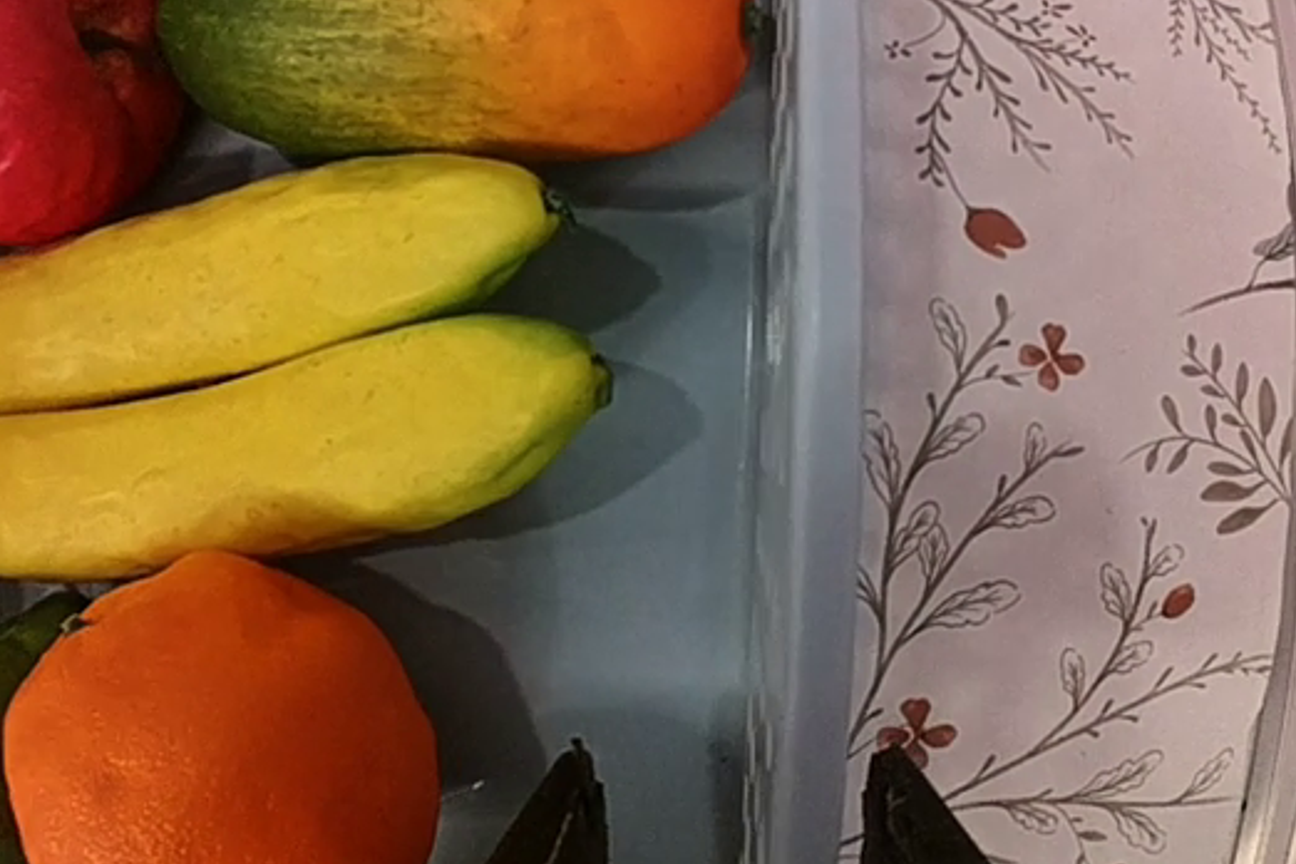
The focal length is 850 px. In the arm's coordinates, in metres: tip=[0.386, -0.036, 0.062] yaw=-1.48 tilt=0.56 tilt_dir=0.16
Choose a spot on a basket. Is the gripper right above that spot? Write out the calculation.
Basket: pixel (651, 604)
Where the gripper would land: (742, 673)
Gap right in the picture ≈ -0.016 m
Gap up in the picture ≈ 0.012 m
Picture right, in the arm's axes = (cos(yaw), sin(yaw)) = (cos(-1.48), sin(-1.48)) = (0.091, -0.996)
Picture up, in the arm's axes = (-sin(yaw), cos(yaw)) = (0.996, 0.091)
Move = gap right · picture right + gap up · picture up = -0.016 · (0.091, -0.996) + 0.012 · (0.996, 0.091) = (0.010, 0.017) m
Target = tip + move = (0.386, -0.036) + (0.010, 0.017) = (0.396, -0.019) m
Length of the move = √(0.010² + 0.017²) = 0.01972 m
Lined up (within 0.02 m)? 0.01972 < 0.02, so yes
